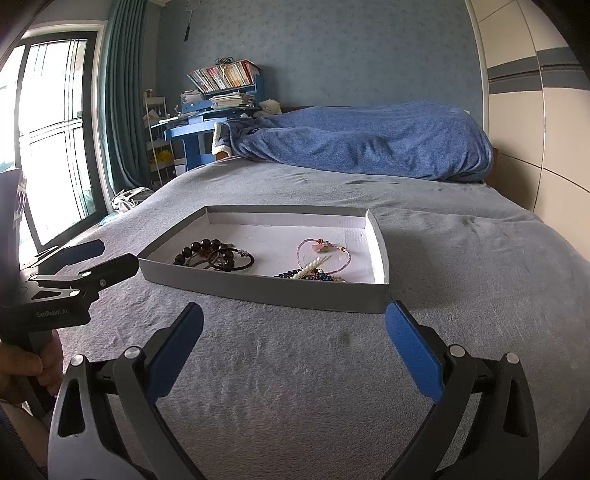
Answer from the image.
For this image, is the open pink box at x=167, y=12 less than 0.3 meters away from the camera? I can't answer that: there isn't an open pink box in the photo.
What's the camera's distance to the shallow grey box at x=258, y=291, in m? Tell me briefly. 0.213 meters, roughly.
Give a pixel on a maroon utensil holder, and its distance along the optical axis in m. I'd need a view that shows the maroon utensil holder, and this one doesn't.
